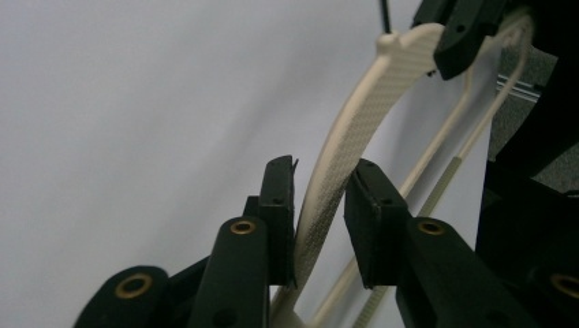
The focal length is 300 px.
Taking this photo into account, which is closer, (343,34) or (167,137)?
(167,137)

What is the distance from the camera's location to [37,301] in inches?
6.49

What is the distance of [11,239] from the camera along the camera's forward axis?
180mm

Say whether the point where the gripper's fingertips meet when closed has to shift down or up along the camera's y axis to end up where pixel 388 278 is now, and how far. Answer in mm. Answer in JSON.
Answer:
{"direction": "down", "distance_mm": 24}

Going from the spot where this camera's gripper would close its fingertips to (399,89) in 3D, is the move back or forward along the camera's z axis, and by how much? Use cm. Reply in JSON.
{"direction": "back", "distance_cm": 2.3}

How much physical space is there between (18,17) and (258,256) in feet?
1.162

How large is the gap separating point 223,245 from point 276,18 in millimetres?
273

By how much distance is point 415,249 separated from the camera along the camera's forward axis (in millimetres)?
67

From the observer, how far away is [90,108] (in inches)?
8.98

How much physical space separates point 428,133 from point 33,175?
0.937ft

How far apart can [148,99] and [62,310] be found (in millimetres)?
152

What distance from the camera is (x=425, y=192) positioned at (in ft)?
0.678

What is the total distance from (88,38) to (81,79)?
5.0cm

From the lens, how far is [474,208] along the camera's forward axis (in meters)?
0.203

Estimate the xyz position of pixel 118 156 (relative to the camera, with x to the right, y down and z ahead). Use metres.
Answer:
(-0.122, -0.005, 0.210)

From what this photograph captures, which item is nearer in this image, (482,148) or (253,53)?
(482,148)

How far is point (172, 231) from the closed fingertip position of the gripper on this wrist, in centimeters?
11.6

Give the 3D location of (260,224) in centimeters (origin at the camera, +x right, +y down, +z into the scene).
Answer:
(-0.8, 1.5, 7.5)

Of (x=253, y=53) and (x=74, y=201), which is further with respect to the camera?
(x=253, y=53)

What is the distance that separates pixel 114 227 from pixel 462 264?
19.4 cm

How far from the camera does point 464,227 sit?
0.647 feet

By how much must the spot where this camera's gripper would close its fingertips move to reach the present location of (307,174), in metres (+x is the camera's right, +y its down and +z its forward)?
(0.003, 0.000, 0.096)

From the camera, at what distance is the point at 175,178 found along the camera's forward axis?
20.4cm

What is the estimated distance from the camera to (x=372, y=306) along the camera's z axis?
6.82 inches

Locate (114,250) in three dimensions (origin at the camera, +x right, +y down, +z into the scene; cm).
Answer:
(-10.7, 5.3, 17.9)

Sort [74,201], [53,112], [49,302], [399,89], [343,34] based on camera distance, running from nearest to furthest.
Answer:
[399,89] → [49,302] → [74,201] → [53,112] → [343,34]

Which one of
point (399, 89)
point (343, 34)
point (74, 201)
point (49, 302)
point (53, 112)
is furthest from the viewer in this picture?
point (343, 34)
